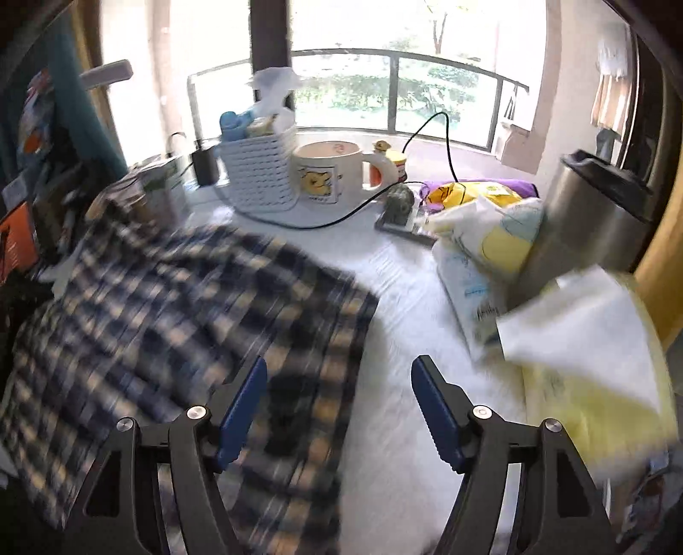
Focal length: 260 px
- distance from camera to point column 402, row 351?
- roughly 20.3 centimetres
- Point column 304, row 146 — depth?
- roughly 35.3 centimetres
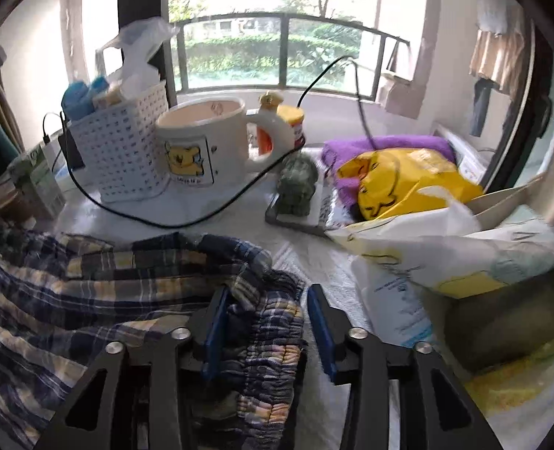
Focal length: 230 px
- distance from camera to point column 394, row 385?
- roughly 10.2 centimetres
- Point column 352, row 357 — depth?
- roughly 6.8 centimetres
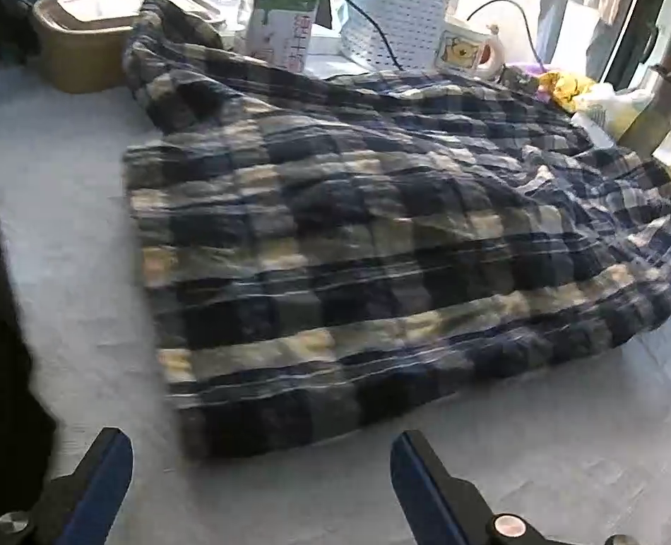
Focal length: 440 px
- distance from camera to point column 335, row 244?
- roughly 17.0 centimetres
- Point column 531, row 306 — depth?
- roughly 18.9 centimetres
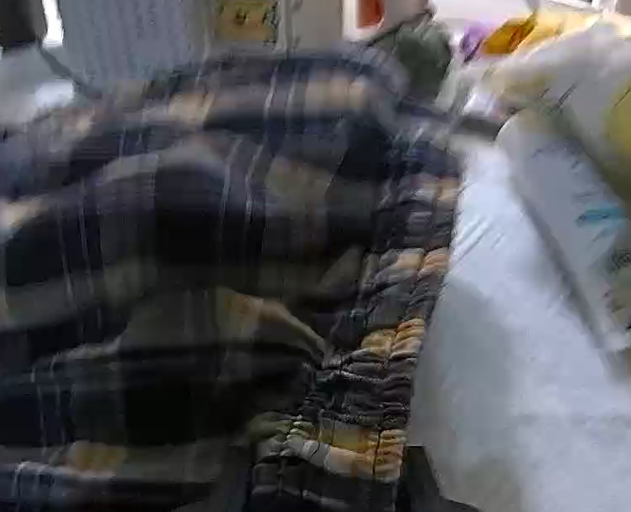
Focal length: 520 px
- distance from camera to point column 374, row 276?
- roughly 13.1 centimetres
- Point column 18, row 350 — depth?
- roughly 14.1 centimetres
